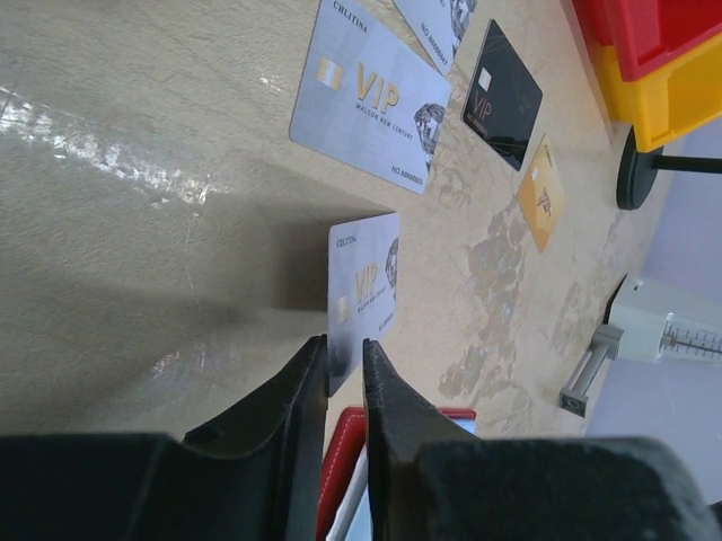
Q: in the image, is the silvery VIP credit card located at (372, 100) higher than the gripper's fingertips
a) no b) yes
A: b)
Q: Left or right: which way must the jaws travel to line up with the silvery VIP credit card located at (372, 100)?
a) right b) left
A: a)
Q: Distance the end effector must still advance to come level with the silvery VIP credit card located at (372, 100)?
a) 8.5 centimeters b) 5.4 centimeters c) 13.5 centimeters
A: a)
